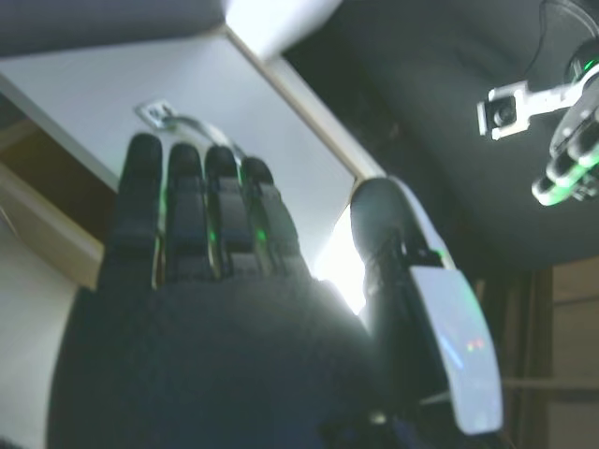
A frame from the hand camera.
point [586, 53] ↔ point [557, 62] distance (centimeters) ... 43
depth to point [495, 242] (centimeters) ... 93
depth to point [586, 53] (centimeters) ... 31
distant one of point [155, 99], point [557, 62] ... point [557, 62]
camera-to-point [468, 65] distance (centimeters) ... 69
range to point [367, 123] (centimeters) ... 88
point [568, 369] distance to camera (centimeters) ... 178
